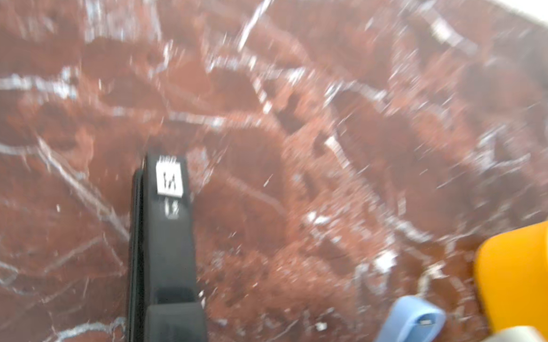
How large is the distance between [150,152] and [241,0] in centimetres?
16.7

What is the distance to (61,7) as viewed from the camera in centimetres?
21.1

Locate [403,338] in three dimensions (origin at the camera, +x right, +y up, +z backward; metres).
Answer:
(0.077, -0.095, -0.200)

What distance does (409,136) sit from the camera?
33.3 centimetres

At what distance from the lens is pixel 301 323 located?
0.706 ft

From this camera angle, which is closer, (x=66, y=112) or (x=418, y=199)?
(x=66, y=112)

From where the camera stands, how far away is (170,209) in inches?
6.24

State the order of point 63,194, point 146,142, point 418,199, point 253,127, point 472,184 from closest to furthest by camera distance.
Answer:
point 63,194, point 146,142, point 253,127, point 418,199, point 472,184

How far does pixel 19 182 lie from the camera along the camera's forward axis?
6.41 inches

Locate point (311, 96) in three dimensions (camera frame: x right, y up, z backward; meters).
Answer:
(0.031, 0.061, -0.292)

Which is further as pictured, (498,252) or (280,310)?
(498,252)

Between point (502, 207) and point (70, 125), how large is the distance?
0.40 metres

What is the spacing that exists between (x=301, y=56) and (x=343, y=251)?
0.548 feet

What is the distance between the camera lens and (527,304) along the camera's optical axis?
26.4 cm

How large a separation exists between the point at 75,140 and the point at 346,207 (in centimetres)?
20.6

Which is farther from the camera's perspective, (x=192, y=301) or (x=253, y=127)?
(x=253, y=127)

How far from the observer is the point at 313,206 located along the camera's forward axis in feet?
0.83

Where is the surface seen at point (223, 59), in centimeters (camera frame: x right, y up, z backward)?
(-4.3, 8.5, -26.2)

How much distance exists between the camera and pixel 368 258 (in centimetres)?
26.0

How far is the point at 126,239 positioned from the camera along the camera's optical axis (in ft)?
0.59

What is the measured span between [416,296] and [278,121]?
0.563 feet

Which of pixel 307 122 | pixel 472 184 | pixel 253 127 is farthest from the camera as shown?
pixel 472 184

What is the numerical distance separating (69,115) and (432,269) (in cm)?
30.2
